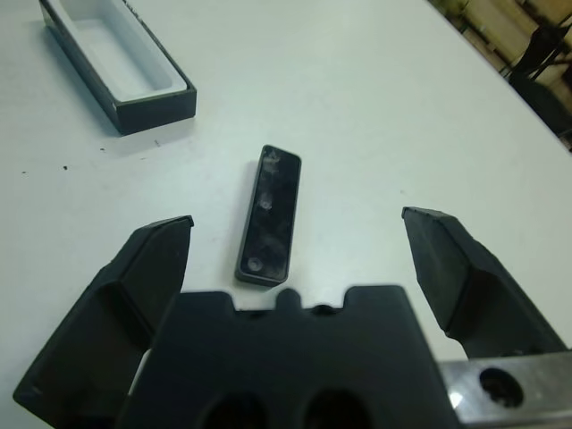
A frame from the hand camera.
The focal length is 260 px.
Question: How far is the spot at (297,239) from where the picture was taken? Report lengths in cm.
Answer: 17.0

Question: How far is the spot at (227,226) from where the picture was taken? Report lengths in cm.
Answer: 15.6

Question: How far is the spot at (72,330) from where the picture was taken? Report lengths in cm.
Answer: 6.1

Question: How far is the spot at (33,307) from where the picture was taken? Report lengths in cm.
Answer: 11.0

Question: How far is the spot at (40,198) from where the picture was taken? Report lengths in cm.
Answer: 12.7

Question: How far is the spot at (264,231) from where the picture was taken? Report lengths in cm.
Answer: 15.0

